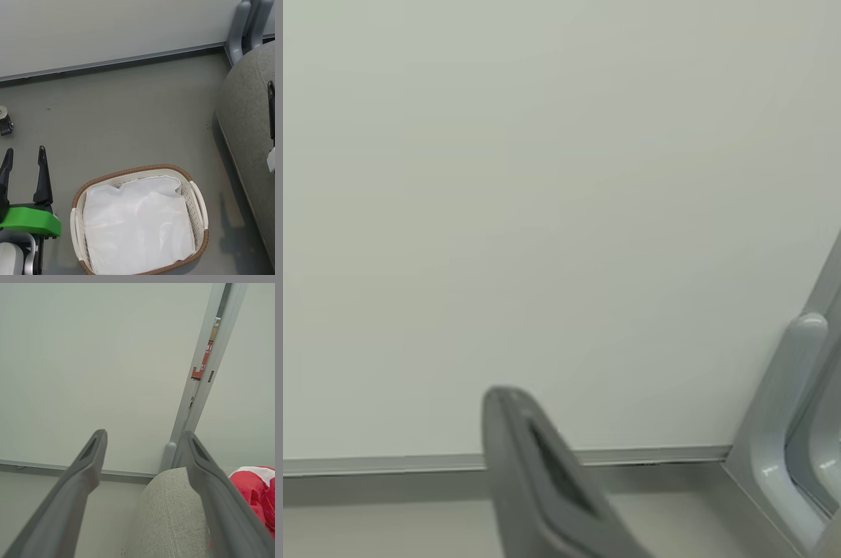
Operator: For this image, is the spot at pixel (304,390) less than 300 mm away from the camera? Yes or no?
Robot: no
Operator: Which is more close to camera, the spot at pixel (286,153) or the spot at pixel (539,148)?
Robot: the spot at pixel (286,153)
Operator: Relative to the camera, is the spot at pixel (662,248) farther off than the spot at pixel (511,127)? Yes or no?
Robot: yes
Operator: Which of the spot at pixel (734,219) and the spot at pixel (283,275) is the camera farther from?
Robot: the spot at pixel (734,219)
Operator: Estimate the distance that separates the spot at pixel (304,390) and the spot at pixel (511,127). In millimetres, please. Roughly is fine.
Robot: ~272 mm
